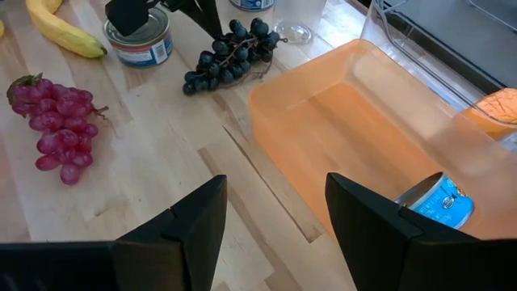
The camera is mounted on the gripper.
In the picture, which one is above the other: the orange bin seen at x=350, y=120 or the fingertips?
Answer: the orange bin seen at x=350, y=120
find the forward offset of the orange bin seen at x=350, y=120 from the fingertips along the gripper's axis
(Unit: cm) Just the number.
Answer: 24.2
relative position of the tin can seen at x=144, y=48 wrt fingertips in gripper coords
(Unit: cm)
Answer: left: 15.9 / up: 5.1 / forward: 26.9
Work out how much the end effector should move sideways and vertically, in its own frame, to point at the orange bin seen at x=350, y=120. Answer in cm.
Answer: right: 11.4 / down: 3.8
